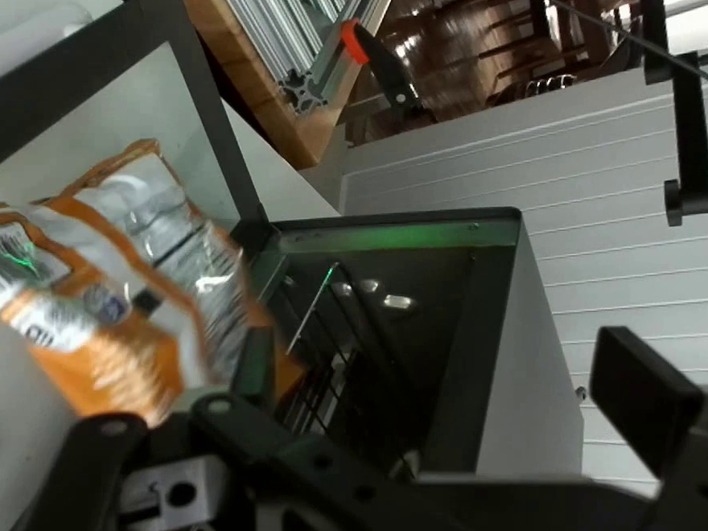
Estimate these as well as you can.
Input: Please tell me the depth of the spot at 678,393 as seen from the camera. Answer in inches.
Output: 5.0 inches.
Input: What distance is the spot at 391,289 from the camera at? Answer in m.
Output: 0.410 meters.
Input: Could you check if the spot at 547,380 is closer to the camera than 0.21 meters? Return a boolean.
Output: False
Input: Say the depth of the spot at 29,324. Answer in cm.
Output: 20.0 centimeters.
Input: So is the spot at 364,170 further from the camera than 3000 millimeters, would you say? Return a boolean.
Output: False
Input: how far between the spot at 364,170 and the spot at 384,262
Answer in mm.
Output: 1913 millimeters.
